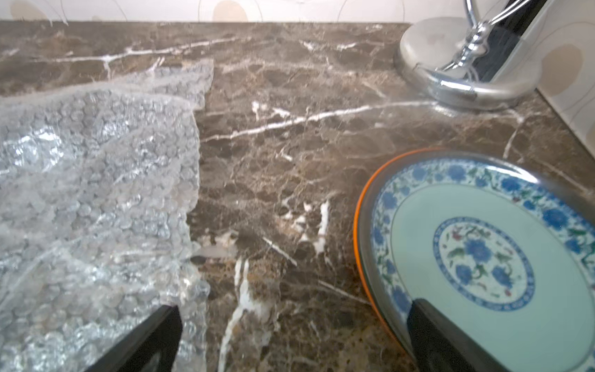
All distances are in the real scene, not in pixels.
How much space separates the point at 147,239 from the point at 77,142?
12.6 centimetres

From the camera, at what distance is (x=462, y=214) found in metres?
0.163

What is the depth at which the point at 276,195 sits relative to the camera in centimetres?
18.7

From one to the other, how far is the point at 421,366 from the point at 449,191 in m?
0.120

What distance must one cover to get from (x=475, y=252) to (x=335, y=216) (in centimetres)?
8.8

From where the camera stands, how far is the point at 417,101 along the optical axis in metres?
0.246

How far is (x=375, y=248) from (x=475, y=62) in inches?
9.36

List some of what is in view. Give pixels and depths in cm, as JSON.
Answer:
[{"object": "top plate", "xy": [486, 262], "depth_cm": 14.4}, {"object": "single sheet", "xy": [68, 189], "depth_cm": 19.0}]

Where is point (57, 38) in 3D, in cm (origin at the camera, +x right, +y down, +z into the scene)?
(-33.4, -19.0, 31.4)

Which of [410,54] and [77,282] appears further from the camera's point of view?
[410,54]

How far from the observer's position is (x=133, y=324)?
14.0 centimetres

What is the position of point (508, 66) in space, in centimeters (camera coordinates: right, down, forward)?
(22.2, -11.7, 24.8)

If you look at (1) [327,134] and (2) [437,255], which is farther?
(1) [327,134]

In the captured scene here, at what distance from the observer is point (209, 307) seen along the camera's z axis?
0.146 meters

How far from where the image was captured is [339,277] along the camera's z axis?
0.156 meters

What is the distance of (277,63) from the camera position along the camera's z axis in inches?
11.14

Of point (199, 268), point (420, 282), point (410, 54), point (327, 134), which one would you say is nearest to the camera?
point (420, 282)

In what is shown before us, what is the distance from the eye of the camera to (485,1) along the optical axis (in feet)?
1.129
